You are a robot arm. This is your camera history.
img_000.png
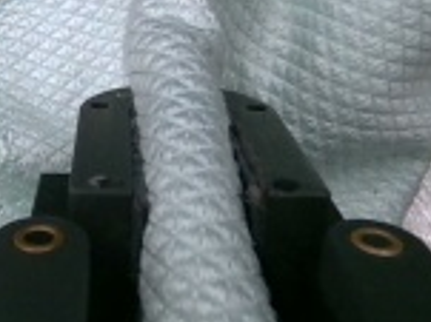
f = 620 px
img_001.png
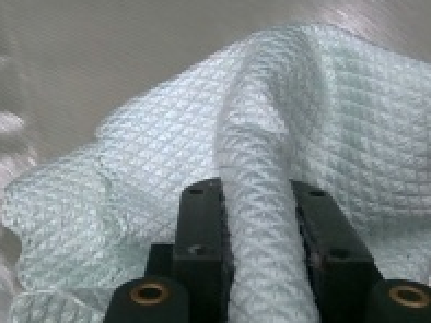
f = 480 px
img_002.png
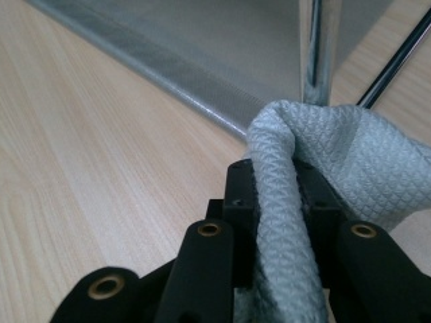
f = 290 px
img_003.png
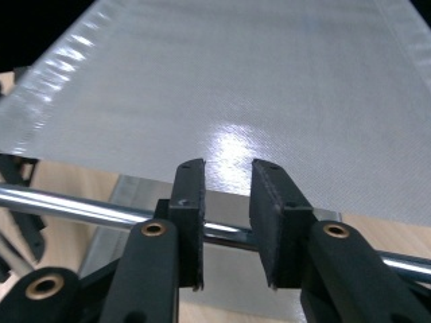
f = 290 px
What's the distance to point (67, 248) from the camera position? 29.6cm
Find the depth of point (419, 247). 33.6cm
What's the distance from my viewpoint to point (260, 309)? 27.7cm
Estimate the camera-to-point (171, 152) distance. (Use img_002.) 18.6cm
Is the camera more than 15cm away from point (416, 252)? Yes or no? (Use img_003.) yes
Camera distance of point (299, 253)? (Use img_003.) 7.5cm
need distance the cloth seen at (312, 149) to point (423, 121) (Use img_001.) 4.1cm
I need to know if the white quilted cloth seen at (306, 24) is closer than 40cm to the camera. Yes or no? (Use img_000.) yes
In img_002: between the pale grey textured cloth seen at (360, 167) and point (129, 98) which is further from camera point (129, 98)
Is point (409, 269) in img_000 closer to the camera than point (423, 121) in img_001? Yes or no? yes
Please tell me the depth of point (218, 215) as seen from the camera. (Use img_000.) 8.4cm
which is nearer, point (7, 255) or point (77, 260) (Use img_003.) point (7, 255)
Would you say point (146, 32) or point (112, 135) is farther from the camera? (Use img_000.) point (146, 32)
